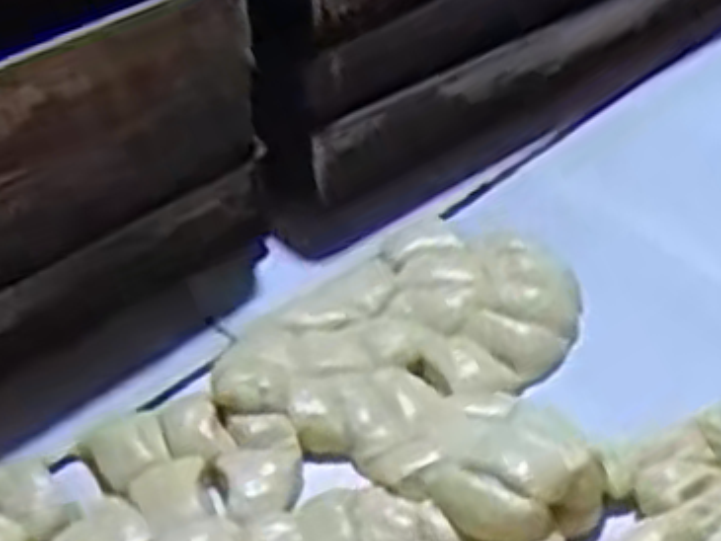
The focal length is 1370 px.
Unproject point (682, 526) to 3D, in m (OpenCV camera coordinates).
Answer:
(0.142, 0.112, 0.591)

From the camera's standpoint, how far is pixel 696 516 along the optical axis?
1.942ft

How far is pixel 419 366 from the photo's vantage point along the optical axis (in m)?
0.696

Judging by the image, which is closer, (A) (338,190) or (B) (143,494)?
(B) (143,494)

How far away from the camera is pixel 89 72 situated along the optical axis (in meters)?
0.651

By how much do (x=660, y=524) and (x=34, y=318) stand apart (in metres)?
0.331

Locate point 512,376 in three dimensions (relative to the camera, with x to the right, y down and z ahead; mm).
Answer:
(78, 54, 697)

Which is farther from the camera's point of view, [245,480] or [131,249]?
[131,249]

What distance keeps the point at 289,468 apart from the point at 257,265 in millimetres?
168

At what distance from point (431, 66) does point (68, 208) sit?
240 millimetres

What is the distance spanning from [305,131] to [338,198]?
0.061 meters

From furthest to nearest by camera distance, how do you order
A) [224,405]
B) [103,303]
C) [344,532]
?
[103,303] → [224,405] → [344,532]

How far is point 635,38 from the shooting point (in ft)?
2.951

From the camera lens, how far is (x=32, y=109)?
2.093 feet

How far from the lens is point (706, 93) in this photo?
2.768 feet

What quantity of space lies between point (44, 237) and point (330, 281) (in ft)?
0.507

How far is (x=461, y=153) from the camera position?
85.5 centimetres

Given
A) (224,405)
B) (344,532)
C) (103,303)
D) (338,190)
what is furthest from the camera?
(338,190)

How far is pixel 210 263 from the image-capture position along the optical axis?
2.526ft

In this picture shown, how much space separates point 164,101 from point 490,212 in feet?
0.701

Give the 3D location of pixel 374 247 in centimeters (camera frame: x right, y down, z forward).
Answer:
(0.8, -1.3, 78.0)

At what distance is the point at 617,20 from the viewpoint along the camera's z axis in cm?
88.3

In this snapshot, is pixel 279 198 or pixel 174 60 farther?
pixel 279 198
